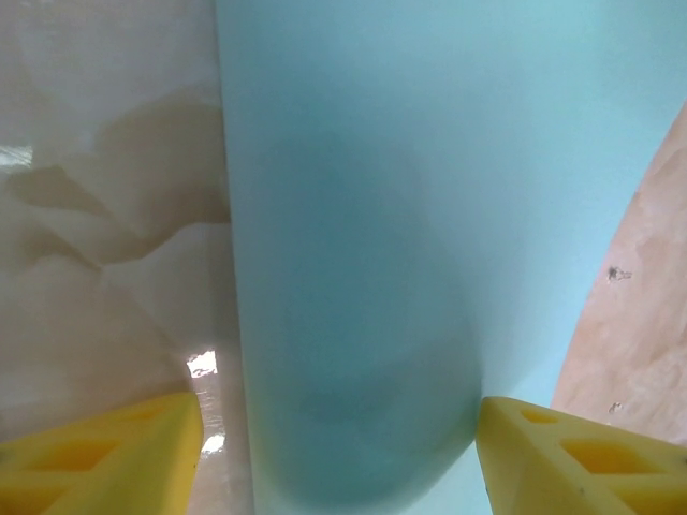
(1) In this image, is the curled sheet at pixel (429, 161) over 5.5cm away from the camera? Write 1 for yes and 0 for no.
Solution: 1
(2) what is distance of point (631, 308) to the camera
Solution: Approx. 16.8cm
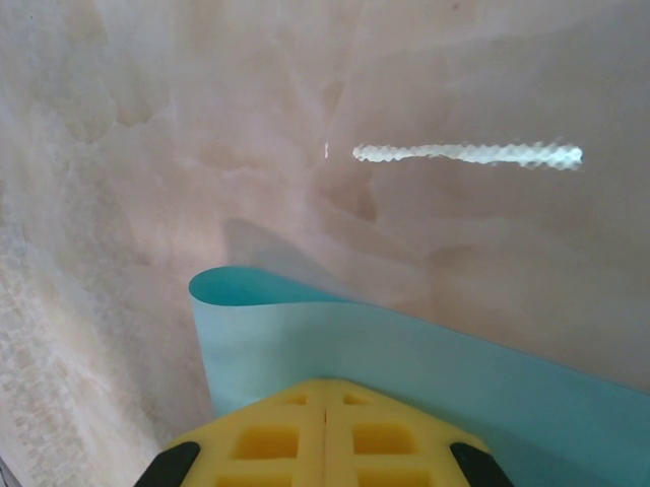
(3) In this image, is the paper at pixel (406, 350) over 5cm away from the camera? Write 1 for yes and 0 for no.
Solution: 1
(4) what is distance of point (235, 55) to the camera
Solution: Approx. 8.2cm
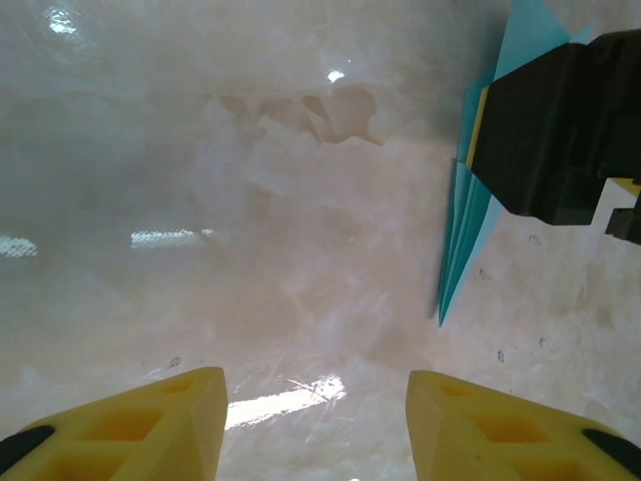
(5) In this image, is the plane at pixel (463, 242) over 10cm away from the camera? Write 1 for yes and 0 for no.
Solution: 1
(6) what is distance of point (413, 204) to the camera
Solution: Approx. 20.3cm
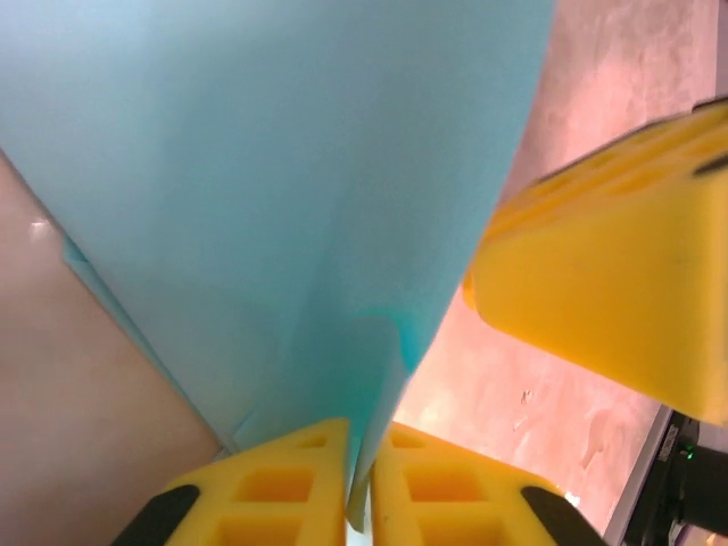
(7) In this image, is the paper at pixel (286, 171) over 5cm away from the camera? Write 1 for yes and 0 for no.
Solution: 1
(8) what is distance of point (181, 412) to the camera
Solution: Approx. 7.7cm
